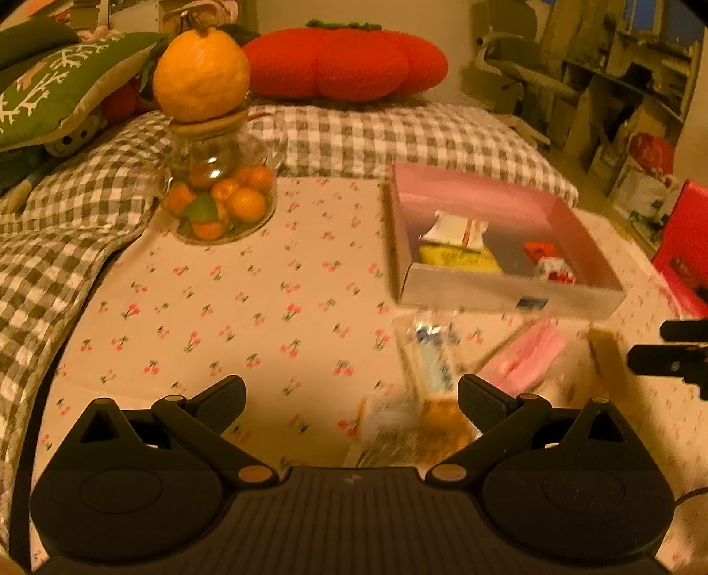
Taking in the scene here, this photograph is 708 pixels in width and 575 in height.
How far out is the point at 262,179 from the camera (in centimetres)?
33.6

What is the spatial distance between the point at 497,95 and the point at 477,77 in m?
0.19

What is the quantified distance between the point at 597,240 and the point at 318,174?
0.44 meters

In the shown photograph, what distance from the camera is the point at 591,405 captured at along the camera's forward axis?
7.3 cm

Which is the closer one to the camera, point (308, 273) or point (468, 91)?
point (308, 273)

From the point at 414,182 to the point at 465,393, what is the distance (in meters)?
0.33

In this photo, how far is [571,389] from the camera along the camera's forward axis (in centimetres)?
23.1

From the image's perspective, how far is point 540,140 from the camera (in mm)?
1655

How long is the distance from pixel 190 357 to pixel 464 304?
0.23m

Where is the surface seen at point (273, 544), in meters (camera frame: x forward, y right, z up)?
(0.038, -0.011, -0.036)

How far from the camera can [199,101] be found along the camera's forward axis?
0.23 meters

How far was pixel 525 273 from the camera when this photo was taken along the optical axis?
327 mm

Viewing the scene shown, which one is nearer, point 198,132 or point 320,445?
point 320,445

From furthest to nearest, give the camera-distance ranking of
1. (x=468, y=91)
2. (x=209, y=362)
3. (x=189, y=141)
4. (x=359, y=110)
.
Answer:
(x=468, y=91) → (x=359, y=110) → (x=189, y=141) → (x=209, y=362)

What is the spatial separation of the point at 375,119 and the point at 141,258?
14.25 inches

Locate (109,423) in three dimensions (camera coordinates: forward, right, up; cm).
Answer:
(6.9, -6.7, -3.4)

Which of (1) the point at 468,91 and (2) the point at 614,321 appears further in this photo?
(1) the point at 468,91

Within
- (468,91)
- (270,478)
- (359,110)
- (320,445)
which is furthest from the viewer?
(468,91)

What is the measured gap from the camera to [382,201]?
0.40m

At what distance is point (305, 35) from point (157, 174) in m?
0.31

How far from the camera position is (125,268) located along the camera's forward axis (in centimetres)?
27.3

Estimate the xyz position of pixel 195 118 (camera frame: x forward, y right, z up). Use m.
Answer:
(0.244, -0.142, 0.167)

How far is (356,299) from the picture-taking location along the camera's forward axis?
0.29 metres
